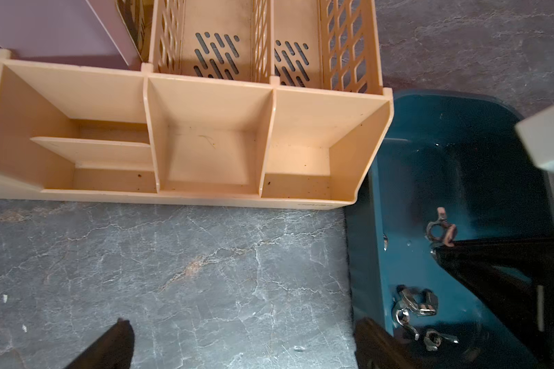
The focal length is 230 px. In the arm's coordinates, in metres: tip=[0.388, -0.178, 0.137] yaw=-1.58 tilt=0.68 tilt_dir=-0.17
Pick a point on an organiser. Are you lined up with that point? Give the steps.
Organiser: at (252, 116)
Going straight down, the gripper lands at: (226, 284)
Offset right in the image ≈ 0.015 m
Offset up in the image ≈ 0.125 m
Image right, in the arm's axes = (cos(yaw), sin(yaw)) = (cos(-1.58), sin(-1.58)) = (-0.009, -1.000)
Image up, in the arm's axes = (-sin(yaw), cos(yaw)) = (1.000, -0.009)
Move = offset right × image right + offset up × image up = 0.015 × (-0.009, -1.000) + 0.125 × (1.000, -0.009) = (0.125, -0.016) m
Target = tip + move = (0.388, -0.178) + (0.125, -0.016) = (0.513, -0.194) m
Distance to move = √(0.125² + (-0.016)²) = 0.126 m
Lined up (within 0.02 m)? 0.126 ≥ 0.02, so no
